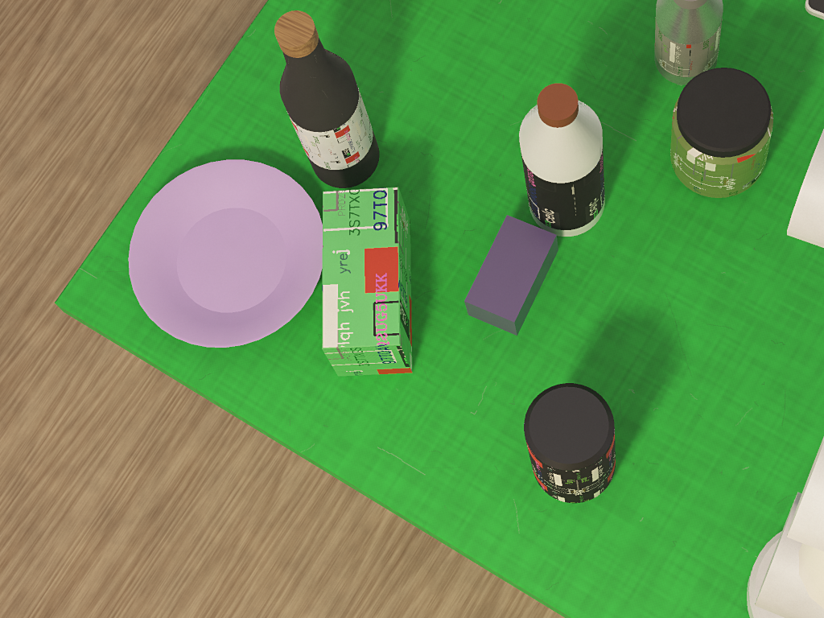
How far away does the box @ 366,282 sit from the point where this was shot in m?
1.31
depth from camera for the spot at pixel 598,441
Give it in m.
1.20
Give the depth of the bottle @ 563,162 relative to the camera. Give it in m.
1.25
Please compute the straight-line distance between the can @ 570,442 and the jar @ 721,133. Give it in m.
0.28
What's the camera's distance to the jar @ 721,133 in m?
1.29
